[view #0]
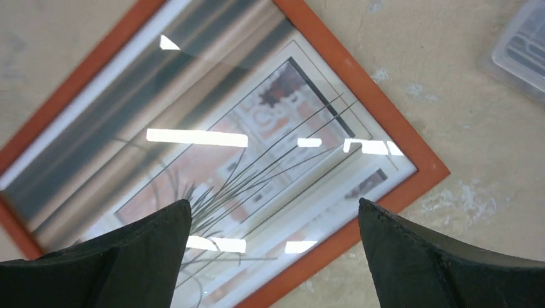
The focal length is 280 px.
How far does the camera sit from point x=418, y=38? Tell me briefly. The range from the camera to point x=418, y=38 is 26.3cm.
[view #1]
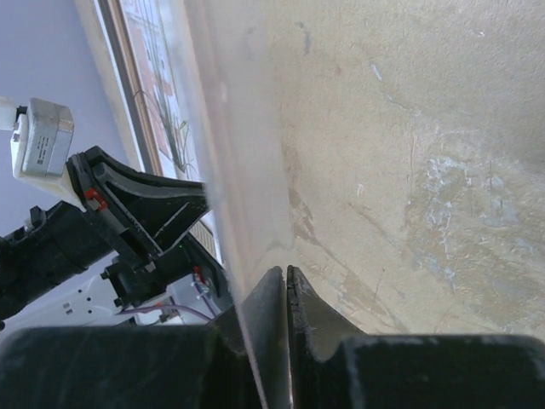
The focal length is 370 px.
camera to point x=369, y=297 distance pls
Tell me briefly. Point x=369, y=297 has a depth from the camera of 26.6cm.
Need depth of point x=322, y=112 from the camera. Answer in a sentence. Judging by eye, point x=322, y=112 is 22.9cm from the camera.
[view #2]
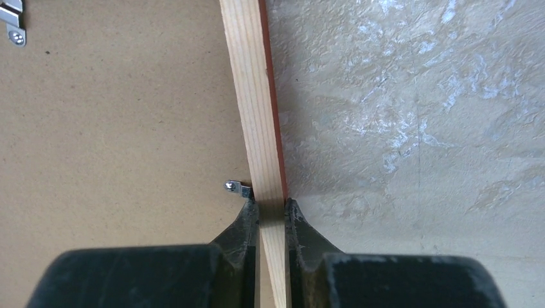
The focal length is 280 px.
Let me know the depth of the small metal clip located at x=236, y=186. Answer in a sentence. Judging by eye, the small metal clip located at x=236, y=186 is 15.9cm from the camera.
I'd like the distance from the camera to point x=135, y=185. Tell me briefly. Point x=135, y=185 sits 16.6cm from the camera.
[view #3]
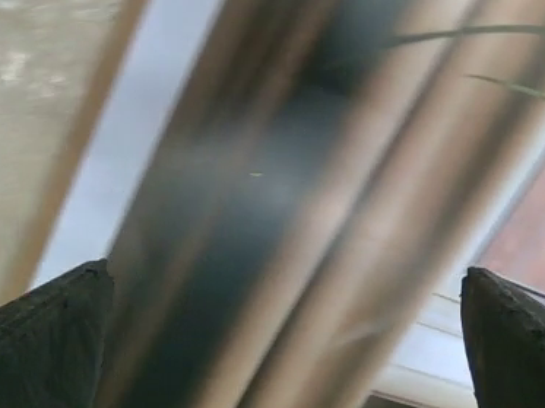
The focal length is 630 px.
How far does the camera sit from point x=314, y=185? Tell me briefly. The distance from the camera to point x=314, y=185 is 19.5cm.
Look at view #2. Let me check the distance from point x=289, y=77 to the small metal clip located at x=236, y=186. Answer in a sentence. A straight line from point x=289, y=77 to the small metal clip located at x=236, y=186 would be 6.9cm long.
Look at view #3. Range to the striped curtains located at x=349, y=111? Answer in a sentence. The camera is separated from the striped curtains located at x=349, y=111 by 18.5cm.
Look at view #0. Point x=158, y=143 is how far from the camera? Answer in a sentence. Seen from the camera, point x=158, y=143 lies at a depth of 31.1cm.
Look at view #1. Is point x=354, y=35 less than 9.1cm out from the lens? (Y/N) N
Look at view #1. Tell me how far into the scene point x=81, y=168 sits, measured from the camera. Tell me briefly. Along the camera's viewing axis, point x=81, y=168 is 29.6cm out.
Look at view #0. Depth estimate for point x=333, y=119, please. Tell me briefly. Point x=333, y=119 is at a depth of 28.1cm.
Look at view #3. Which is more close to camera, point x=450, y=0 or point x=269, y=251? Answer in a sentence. The nearer to the camera, of point x=450, y=0 and point x=269, y=251, is point x=450, y=0.
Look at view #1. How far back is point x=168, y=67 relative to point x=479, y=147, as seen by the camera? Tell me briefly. Point x=168, y=67 sits deeper in the scene than point x=479, y=147, by 24.4cm.
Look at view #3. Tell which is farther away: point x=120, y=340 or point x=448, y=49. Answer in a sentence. Of point x=120, y=340 and point x=448, y=49, the one farther from the camera is point x=120, y=340.
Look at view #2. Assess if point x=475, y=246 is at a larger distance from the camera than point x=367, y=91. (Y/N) Y
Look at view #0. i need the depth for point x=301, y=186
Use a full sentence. The distance from the camera to point x=301, y=186 comes out to 29.1cm.
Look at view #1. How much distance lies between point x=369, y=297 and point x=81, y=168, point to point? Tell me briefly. From point x=369, y=297 to point x=81, y=168 it is 24.3cm.
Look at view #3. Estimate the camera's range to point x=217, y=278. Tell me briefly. The range from the camera to point x=217, y=278 is 20.9cm.
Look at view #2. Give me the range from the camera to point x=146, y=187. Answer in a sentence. Seen from the camera, point x=146, y=187 lies at a depth of 16.6cm.
